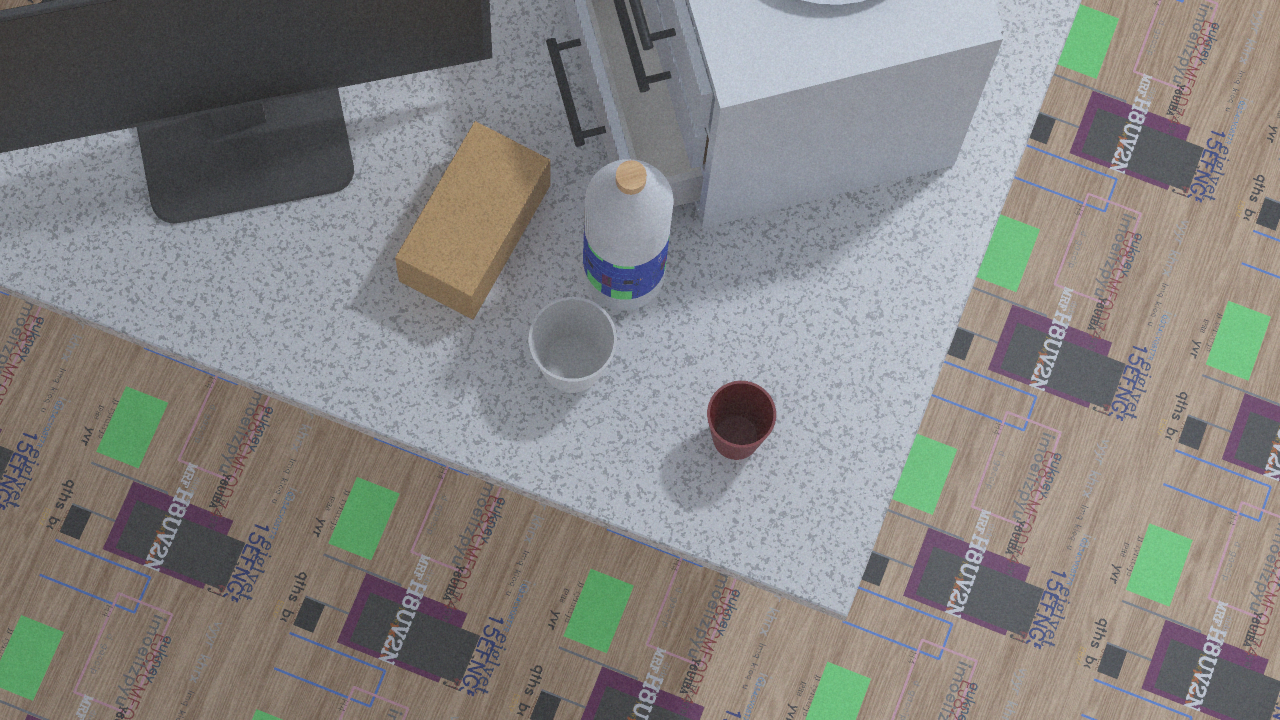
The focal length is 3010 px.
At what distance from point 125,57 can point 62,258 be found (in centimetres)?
32.4

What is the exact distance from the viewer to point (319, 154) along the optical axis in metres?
3.23

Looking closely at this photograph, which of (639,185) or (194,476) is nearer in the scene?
(639,185)

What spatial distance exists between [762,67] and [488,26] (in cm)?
34.3

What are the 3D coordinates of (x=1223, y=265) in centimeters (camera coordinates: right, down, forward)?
(80.2, -13.0, 413.3)

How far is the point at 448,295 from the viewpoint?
10.343 feet

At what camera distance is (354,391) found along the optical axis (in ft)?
10.40

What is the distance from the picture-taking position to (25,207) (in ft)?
10.54

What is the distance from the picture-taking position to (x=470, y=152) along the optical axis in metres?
3.15

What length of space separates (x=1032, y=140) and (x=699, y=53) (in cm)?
135.4

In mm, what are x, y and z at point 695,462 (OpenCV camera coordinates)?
(58, 108, 3158)

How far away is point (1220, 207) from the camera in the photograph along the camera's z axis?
415.5 cm

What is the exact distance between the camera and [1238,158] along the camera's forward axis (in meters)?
4.18

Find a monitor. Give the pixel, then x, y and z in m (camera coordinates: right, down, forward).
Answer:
[220,85], at (-0.430, -0.281, 3.082)

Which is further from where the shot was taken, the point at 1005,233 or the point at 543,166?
the point at 1005,233

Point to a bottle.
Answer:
(626, 233)

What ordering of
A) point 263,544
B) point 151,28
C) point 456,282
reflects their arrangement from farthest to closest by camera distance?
point 263,544 → point 456,282 → point 151,28

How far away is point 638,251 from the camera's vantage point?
9.869ft

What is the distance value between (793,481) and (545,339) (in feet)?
0.98
